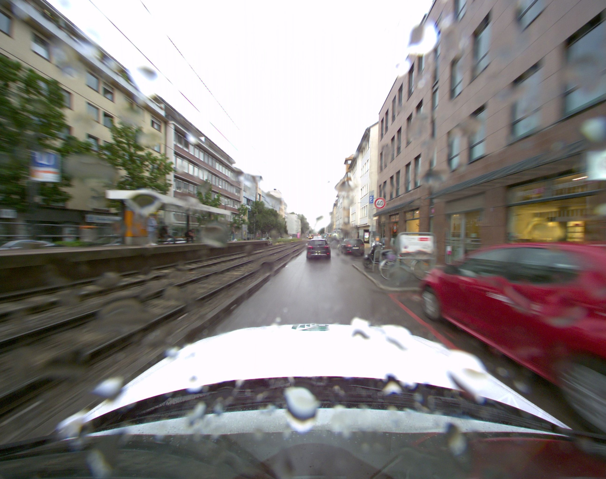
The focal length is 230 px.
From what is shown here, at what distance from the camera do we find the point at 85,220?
784 inches

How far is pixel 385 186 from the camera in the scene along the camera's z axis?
72.5 feet

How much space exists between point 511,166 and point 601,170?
2.74 meters

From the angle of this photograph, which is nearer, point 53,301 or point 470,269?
point 470,269

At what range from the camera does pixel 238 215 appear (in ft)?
159

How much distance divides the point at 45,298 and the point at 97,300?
57.1 inches

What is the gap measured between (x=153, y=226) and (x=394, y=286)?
12.7 meters

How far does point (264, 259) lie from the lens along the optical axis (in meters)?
16.4

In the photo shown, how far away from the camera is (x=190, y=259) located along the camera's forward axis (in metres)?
15.5

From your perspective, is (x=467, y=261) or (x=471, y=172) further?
(x=471, y=172)

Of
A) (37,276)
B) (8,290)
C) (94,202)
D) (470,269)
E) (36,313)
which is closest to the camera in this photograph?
(470,269)

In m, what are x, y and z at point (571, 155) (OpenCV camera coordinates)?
(5.79, -1.78, 4.98)

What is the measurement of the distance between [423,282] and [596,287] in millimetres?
2604

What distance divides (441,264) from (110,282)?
1009 centimetres

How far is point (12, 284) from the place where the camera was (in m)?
6.54

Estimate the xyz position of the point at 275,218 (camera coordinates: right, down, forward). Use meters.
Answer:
(-11.07, -6.82, 77.95)

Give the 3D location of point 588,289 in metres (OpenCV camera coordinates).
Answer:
(2.34, 0.42, 1.88)

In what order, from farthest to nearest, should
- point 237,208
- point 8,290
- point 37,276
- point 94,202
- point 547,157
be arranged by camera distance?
point 237,208 → point 94,202 → point 37,276 → point 8,290 → point 547,157

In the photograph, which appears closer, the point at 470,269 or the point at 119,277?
the point at 470,269

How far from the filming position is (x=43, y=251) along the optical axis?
7.83 m

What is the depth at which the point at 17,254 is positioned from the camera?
632 cm

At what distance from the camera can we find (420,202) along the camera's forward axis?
1390 centimetres

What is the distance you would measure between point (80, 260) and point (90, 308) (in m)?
4.09
